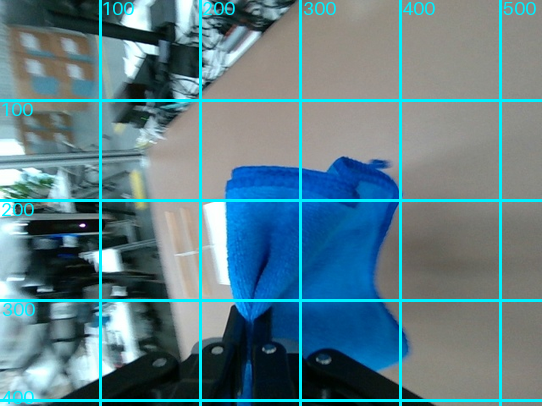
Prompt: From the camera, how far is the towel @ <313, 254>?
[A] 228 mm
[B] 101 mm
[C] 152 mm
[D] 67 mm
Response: C

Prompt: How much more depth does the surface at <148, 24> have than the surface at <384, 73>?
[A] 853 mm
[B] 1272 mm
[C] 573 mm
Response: C

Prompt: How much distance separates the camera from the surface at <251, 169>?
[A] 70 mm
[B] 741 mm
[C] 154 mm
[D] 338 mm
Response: C

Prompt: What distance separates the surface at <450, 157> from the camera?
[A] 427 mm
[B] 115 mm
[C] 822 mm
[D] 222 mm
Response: A

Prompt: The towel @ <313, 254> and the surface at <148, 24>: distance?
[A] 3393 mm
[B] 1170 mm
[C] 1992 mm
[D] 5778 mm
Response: B

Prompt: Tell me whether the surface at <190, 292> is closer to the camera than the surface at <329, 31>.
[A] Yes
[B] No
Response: B

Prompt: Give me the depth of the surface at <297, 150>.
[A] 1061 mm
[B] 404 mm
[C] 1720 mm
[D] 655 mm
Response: D

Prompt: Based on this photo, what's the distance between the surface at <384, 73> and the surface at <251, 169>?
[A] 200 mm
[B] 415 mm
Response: B

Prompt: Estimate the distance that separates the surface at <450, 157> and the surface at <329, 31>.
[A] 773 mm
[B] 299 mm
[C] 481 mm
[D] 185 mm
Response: B

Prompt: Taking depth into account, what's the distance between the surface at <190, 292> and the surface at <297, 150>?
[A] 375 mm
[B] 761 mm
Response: B

